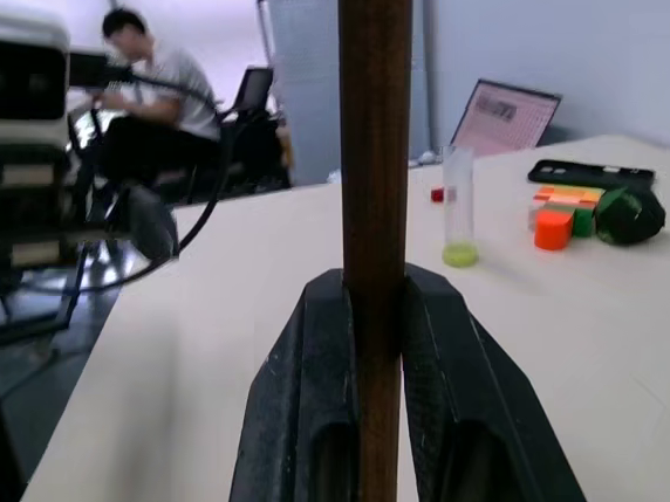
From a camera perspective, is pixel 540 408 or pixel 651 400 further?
pixel 651 400

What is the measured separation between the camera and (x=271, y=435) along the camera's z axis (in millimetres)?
59

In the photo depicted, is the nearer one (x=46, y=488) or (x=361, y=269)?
(x=361, y=269)

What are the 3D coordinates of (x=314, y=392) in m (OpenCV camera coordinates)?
(-0.003, 0.019, 0.062)

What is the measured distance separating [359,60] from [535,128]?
0.931 meters

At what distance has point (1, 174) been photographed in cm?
19.7

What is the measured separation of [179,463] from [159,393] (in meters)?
0.073

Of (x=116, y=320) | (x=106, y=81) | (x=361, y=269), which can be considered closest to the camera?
(x=361, y=269)

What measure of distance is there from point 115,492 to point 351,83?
29.5 centimetres

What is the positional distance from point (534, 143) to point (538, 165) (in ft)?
0.813

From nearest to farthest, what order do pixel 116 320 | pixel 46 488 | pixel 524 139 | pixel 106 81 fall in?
pixel 106 81 < pixel 46 488 < pixel 116 320 < pixel 524 139

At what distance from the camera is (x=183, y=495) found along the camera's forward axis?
0.877 feet

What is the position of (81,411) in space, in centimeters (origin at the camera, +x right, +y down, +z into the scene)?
(-18.8, 11.9, 34.0)

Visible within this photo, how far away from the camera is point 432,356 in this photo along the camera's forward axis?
2.71 inches

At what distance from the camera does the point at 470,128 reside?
1.087 m

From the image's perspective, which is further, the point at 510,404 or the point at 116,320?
the point at 116,320

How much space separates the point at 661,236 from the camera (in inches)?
18.48

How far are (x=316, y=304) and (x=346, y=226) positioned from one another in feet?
0.049

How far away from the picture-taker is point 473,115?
3.572ft

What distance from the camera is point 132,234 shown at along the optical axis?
21.6 centimetres

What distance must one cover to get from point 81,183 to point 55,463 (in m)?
0.197

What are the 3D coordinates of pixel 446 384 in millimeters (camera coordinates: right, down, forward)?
(15, 18, 63)

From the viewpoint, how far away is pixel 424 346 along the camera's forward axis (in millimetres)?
73
